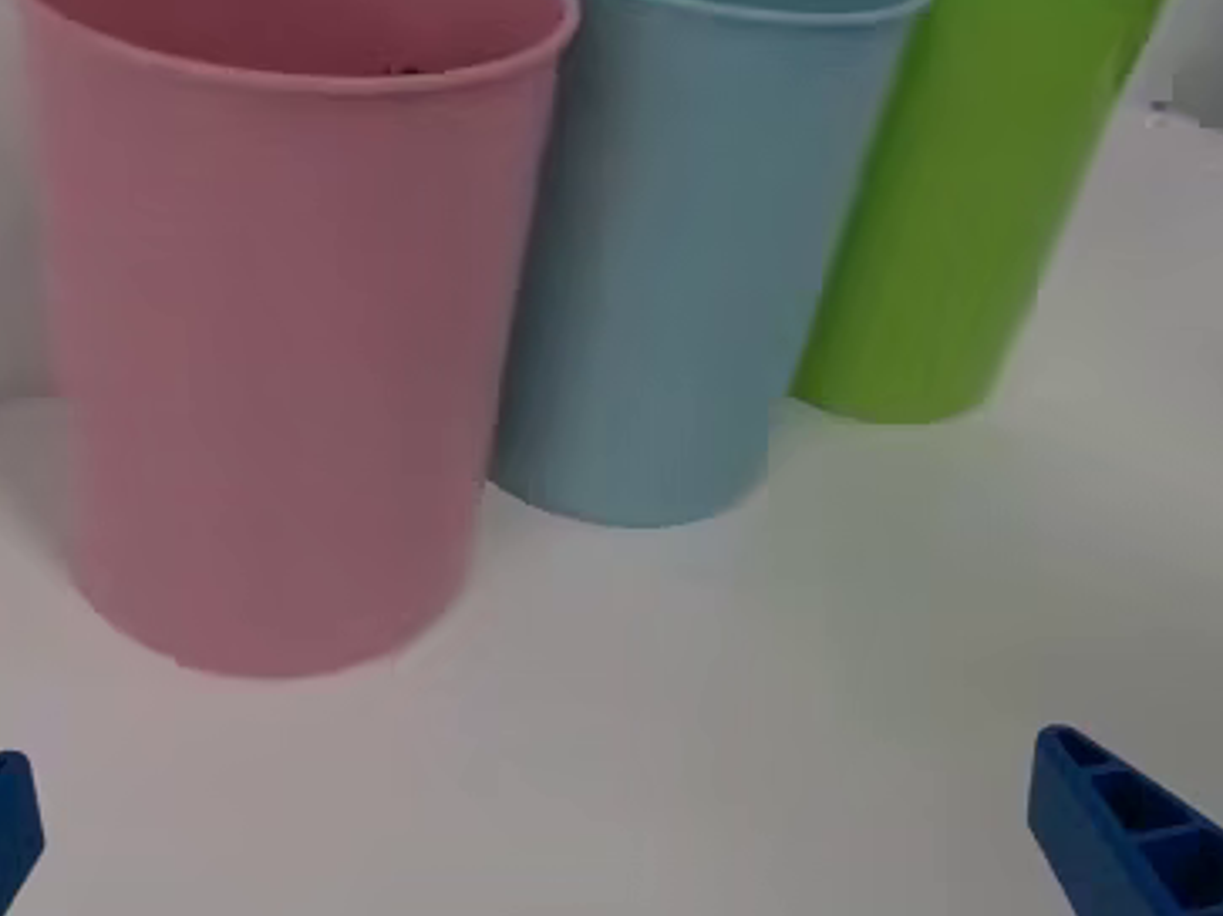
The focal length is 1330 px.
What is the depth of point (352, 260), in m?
0.360
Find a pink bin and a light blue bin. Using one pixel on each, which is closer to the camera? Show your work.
Pink bin: at (284, 284), depth ≈ 35.9 cm
Light blue bin: at (688, 197), depth ≈ 45.2 cm
Comparison: 35.9 < 45.2
Closer to the camera: pink bin
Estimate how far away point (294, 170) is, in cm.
33.7
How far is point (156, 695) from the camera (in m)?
0.439
